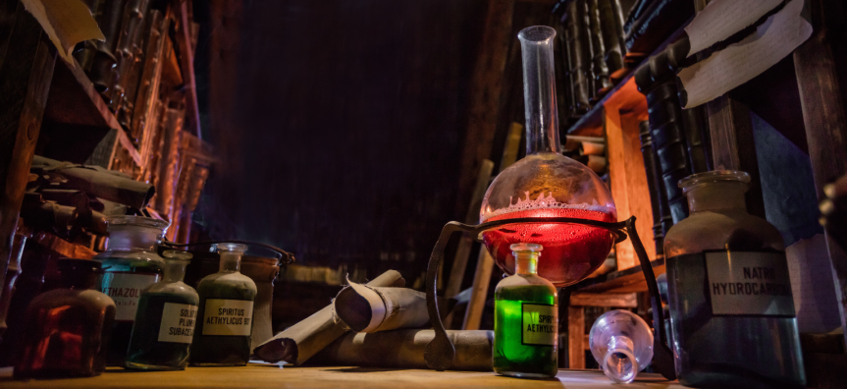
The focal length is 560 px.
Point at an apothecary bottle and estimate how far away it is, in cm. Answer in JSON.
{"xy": [130, 271], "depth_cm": 54.4}
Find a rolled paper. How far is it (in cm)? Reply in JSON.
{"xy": [405, 349], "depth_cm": 60.5}
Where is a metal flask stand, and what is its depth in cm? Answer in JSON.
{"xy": [446, 346], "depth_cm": 54.7}
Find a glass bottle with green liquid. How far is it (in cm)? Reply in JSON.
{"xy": [525, 319], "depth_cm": 50.1}
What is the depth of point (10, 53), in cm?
57.9
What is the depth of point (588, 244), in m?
0.586
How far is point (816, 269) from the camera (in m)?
0.533
